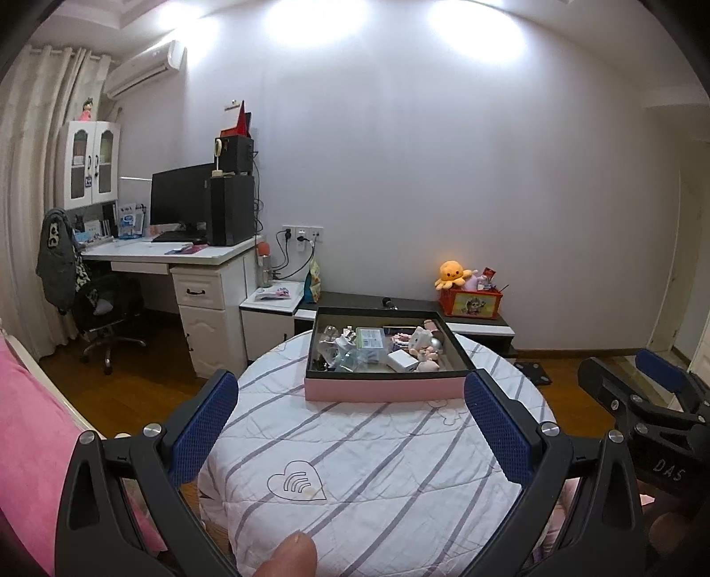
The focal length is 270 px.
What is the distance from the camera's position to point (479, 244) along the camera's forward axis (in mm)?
1495

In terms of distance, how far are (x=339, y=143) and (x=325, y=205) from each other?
1.228 ft

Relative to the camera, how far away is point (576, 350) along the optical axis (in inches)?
65.10

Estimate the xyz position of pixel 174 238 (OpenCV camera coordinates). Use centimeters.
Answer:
(-107.9, -33.3, 142.6)

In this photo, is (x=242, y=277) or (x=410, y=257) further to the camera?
(x=410, y=257)

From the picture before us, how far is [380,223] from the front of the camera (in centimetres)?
151.7

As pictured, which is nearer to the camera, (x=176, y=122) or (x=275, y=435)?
(x=275, y=435)

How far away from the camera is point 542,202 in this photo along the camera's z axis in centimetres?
134.7

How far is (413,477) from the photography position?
27.8 centimetres

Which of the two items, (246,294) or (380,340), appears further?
(246,294)

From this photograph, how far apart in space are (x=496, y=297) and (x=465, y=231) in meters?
0.42

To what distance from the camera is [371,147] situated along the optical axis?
137.4cm

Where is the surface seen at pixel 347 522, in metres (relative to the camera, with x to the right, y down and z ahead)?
(-0.001, 0.247, 0.216)

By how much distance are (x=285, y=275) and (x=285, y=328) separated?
1.361 ft

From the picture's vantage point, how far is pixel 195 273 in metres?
1.14

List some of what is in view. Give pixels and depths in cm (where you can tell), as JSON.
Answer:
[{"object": "white desk", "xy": [178, 258], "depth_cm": 112.0}, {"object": "clear plastic case", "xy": [372, 337]}, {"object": "striped white cloth", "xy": [368, 471], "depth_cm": 28.7}, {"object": "white block", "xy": [403, 360], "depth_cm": 48.4}]

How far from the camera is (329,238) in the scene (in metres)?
1.57

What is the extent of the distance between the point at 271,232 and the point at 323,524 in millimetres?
1572
